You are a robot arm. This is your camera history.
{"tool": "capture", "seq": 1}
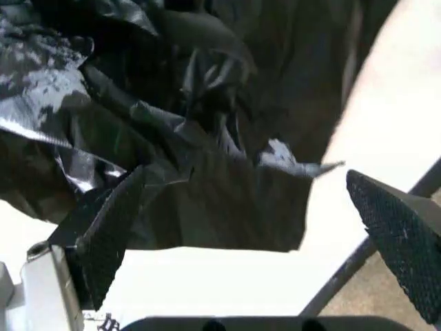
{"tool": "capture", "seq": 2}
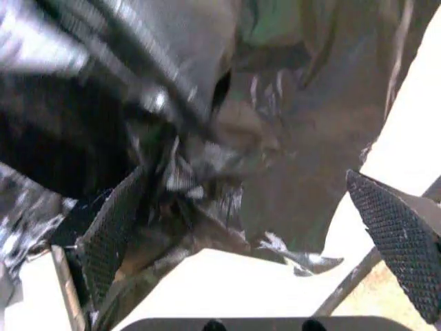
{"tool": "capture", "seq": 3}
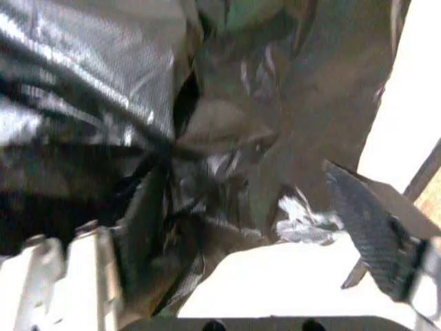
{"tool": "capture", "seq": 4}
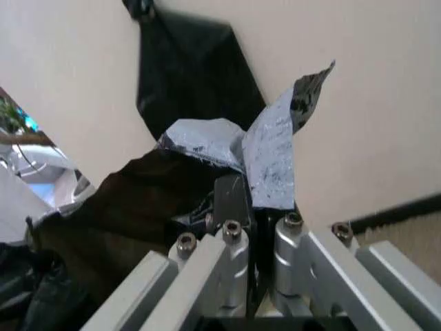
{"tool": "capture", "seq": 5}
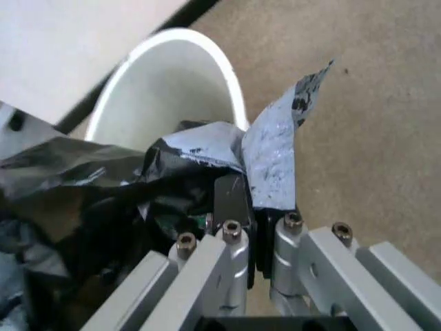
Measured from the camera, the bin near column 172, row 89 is 36 cm away.
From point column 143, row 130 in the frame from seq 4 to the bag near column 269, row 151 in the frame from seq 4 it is 62 cm.
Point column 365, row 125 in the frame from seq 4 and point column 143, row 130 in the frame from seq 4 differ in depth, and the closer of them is point column 365, row 125 in the frame from seq 4.
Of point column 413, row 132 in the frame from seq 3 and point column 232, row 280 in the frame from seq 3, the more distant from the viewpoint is point column 232, row 280 in the frame from seq 3.
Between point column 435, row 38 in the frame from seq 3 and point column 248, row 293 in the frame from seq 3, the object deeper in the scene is point column 248, row 293 in the frame from seq 3.
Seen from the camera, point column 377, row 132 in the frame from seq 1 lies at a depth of 35 cm.
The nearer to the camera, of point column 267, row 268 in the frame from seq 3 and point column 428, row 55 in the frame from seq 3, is point column 428, row 55 in the frame from seq 3.
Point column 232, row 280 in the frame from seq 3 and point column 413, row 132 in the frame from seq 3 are 39 cm apart.
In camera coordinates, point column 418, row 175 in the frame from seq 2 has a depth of 39 cm.
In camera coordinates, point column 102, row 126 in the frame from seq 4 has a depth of 70 cm.
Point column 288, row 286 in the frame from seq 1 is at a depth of 59 cm.
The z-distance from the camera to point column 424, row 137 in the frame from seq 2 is 34 cm.
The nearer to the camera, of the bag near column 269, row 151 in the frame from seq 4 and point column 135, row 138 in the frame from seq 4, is the bag near column 269, row 151 in the frame from seq 4.
